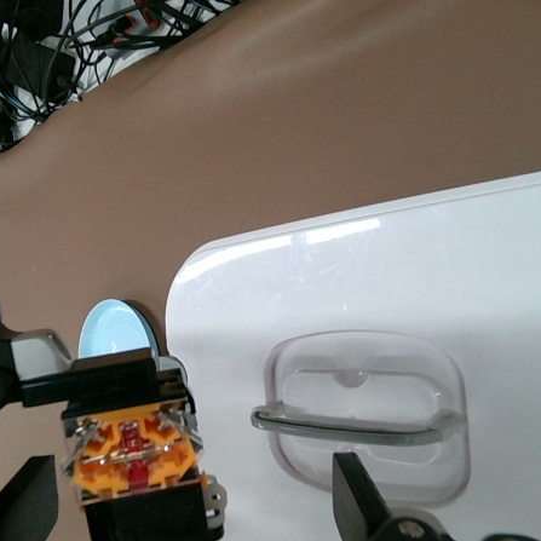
delta to the switch at pixel (131, 449) (gripper frame) (centimetres) = left by 2, up by 1, back by 1
